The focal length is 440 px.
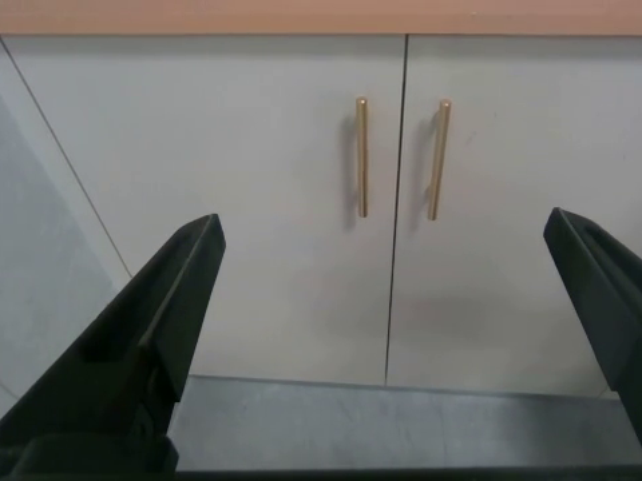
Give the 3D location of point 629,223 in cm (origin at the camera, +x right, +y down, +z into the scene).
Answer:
(38.3, -2.1, 51.4)

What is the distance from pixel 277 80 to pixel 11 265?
0.389 m

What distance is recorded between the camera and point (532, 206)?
514 mm

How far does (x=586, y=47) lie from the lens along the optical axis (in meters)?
0.378

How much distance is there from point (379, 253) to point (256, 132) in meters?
0.234

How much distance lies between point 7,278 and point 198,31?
0.375 metres

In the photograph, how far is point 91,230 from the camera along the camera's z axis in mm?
648

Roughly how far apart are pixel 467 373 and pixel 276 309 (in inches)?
15.10

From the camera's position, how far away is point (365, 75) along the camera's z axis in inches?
16.89

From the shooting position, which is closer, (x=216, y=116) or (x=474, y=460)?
(x=216, y=116)

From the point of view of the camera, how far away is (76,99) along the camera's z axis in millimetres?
499

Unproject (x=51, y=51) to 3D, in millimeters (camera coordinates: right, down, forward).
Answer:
(-271, -191, 462)

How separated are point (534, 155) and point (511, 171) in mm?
30

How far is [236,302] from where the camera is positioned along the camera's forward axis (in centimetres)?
72.6

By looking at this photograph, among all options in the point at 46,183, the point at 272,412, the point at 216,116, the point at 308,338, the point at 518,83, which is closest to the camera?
the point at 518,83

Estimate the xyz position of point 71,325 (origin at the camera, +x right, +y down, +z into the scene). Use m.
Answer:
(-0.358, 0.122, 0.654)

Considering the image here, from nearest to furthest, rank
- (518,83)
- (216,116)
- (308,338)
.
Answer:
(518,83) < (216,116) < (308,338)

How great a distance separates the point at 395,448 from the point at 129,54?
84.8cm

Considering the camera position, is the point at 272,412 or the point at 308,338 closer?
the point at 308,338

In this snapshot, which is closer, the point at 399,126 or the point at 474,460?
the point at 399,126

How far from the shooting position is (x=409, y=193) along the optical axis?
0.525 metres

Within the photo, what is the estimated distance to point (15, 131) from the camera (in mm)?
537

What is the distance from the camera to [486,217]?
0.536 metres
